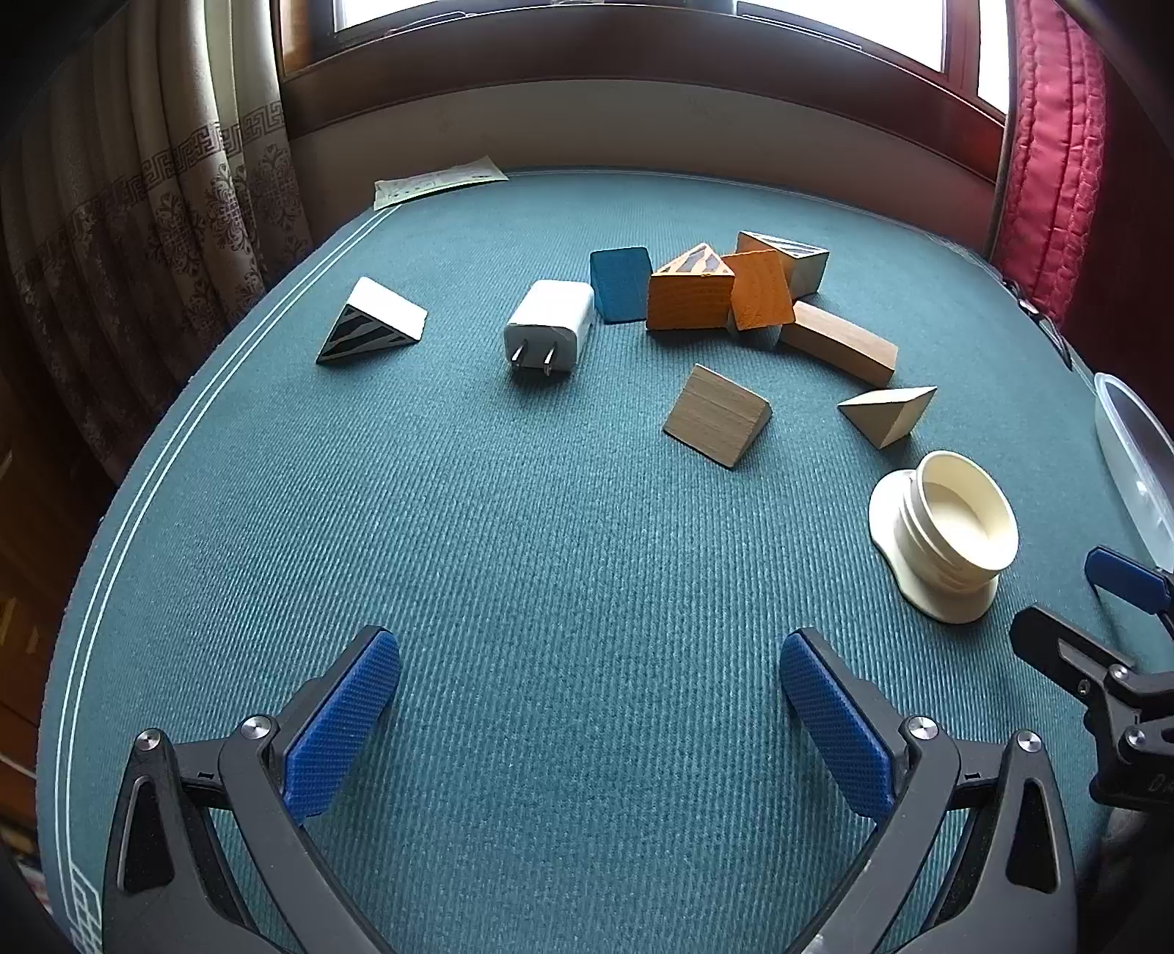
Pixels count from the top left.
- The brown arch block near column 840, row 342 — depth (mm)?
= 183
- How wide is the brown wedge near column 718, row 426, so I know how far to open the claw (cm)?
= 3
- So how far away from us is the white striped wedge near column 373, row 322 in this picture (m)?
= 0.19
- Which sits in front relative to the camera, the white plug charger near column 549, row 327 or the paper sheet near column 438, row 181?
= white plug charger
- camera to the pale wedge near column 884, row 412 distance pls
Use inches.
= 6
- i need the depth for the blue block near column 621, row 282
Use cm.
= 21
